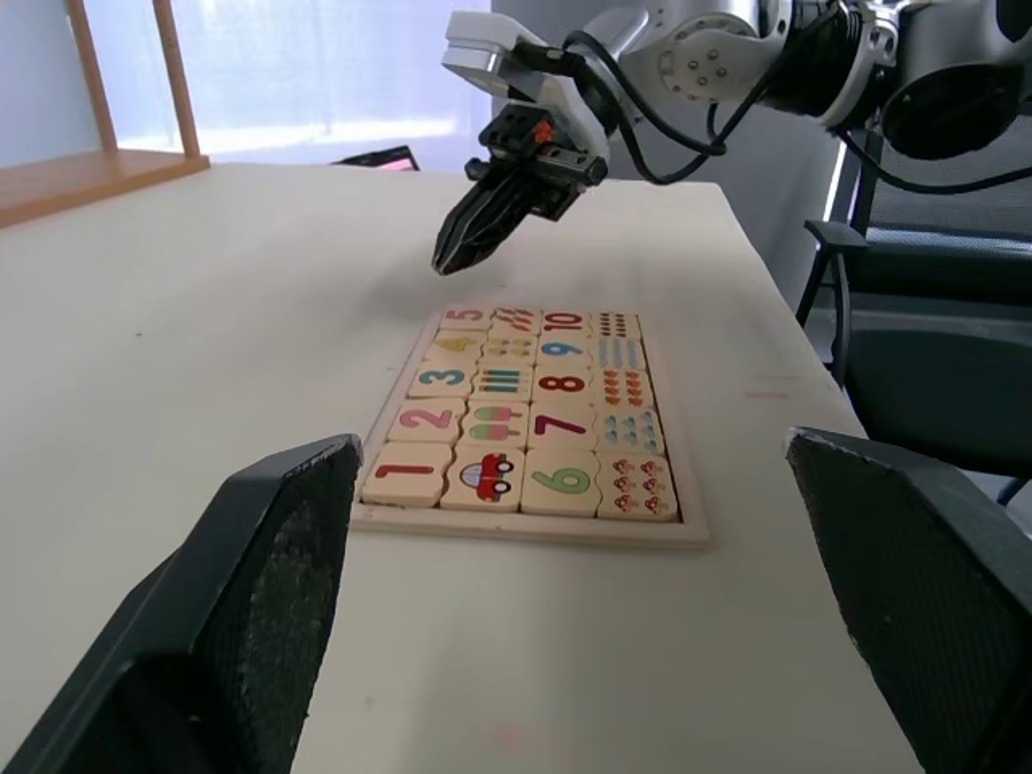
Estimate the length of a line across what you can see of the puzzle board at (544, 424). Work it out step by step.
Actual span ≈ 12.9 cm
Endpoints: (379, 417), (681, 431)
Span in pixels = √((681 − 379)² + (431 − 417)²) = 302 px
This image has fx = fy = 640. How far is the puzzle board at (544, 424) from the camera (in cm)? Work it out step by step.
Depth = focal length × actual span ÷ span in pixels = 640 × 12.9 ÷ 302 = 27.3 cm
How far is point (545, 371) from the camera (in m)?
0.310
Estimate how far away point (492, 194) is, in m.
0.362
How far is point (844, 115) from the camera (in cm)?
37.3
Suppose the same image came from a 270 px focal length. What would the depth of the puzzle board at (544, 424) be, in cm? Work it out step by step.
Depth = focal length × actual span ÷ span in pixels = 270 × 12.9 ÷ 302 = 11.5 cm
